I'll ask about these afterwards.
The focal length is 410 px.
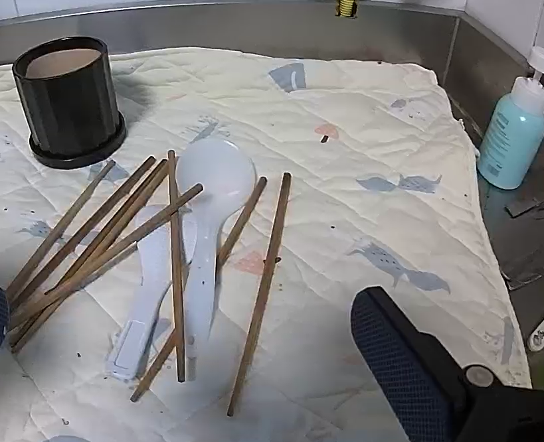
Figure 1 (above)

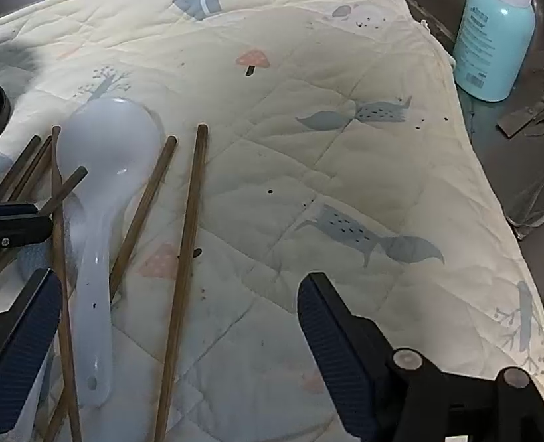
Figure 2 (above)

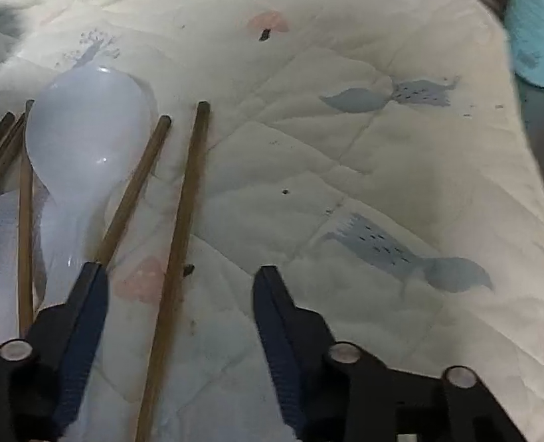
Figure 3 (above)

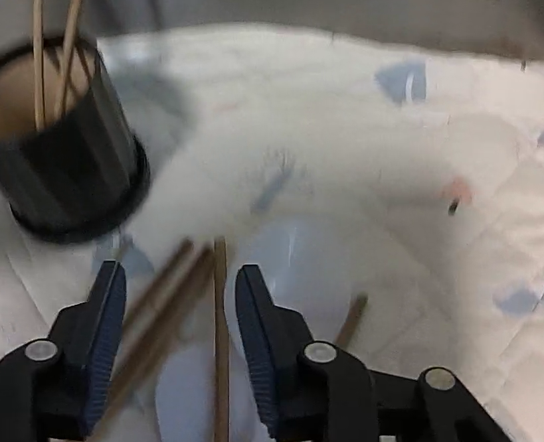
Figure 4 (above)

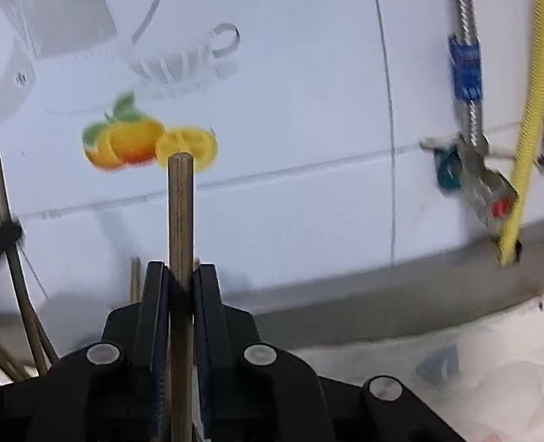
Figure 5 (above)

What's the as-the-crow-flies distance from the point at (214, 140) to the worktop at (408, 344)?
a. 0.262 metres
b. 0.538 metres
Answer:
a
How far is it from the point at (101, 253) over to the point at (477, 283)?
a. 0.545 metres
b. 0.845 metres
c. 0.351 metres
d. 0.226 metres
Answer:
c
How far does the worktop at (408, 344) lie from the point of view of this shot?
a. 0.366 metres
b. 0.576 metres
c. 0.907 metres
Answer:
a
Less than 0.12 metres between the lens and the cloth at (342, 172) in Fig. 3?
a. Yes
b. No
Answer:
b
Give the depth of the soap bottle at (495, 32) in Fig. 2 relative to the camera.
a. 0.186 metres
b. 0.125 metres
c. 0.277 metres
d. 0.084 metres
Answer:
c
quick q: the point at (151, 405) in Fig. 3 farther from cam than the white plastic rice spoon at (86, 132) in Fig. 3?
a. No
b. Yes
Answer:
a
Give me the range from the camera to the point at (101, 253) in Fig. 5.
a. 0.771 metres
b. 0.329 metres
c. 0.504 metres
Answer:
b
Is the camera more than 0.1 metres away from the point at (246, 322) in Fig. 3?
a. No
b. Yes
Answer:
b
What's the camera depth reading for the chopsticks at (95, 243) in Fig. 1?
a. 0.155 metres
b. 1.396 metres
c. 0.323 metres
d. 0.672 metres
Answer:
c
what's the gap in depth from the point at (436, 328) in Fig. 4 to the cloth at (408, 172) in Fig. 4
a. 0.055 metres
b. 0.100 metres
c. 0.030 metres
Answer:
a
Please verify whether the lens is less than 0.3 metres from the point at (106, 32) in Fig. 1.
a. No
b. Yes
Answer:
a
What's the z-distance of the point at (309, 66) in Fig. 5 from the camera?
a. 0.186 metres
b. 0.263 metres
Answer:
b
